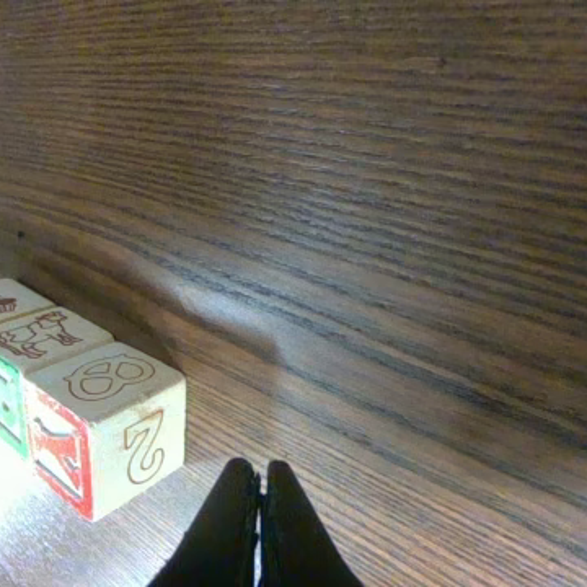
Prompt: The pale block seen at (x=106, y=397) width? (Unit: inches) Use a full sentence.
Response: The pale block seen at (x=106, y=397) is approximately 1.7 inches in width.

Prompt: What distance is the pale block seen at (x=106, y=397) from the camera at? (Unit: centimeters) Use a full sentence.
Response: Relative to the camera, the pale block seen at (x=106, y=397) sits at a depth of 13.1 centimeters.

